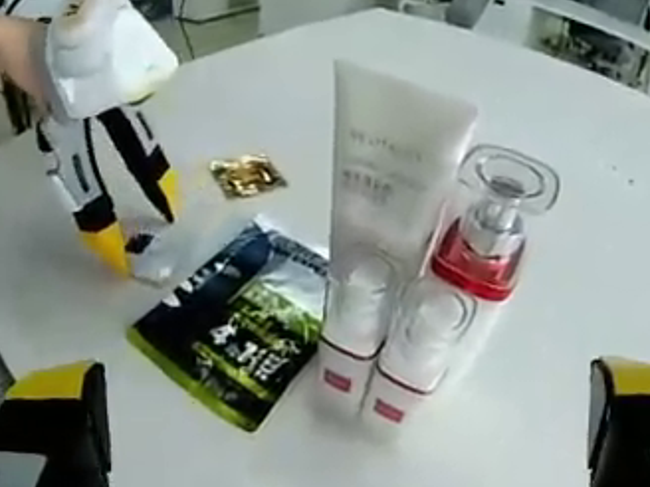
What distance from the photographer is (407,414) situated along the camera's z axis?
189 millimetres

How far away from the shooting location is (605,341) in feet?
0.911

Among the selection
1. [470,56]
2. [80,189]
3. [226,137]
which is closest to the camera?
[80,189]

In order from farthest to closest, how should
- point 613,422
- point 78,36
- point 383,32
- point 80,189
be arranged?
1. point 383,32
2. point 80,189
3. point 78,36
4. point 613,422

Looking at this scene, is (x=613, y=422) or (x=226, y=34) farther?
(x=226, y=34)

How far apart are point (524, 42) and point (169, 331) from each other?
7.767 feet

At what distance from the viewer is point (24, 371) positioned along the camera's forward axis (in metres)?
0.230

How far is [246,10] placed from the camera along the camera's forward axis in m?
3.334

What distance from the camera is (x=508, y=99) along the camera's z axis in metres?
0.621

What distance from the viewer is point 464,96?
0.611 m

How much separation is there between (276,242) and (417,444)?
0.630 ft

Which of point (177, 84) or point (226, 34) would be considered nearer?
point (177, 84)

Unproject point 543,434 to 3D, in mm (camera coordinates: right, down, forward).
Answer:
(137, 129, 226)

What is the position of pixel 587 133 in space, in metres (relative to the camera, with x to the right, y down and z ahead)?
(0.418, -0.163, 0.558)

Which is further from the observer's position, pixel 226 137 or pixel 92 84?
pixel 226 137

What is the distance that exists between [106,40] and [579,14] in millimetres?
2655

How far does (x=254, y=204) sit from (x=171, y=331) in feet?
0.499

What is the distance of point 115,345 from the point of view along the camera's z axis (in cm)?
26.0

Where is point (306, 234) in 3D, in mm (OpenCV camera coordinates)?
(-16, -7, 356)

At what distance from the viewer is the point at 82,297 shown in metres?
0.284

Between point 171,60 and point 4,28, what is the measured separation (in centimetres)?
12.7

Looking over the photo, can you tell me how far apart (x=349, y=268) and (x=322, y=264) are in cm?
15.9

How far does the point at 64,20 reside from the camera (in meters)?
0.161
